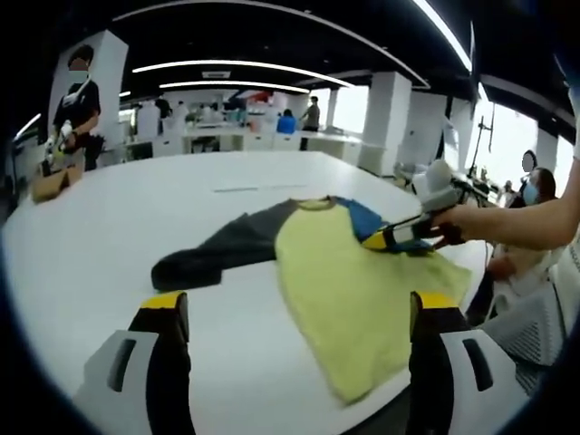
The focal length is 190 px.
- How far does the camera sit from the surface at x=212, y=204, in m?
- 0.438 m
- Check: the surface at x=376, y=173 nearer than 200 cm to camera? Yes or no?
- no
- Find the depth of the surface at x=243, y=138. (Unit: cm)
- 222.3 cm
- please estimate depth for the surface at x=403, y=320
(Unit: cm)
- 20.4 cm
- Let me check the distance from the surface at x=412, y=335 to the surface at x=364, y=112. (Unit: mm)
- 5738 mm
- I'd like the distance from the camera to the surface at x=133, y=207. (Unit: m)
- 0.370 m
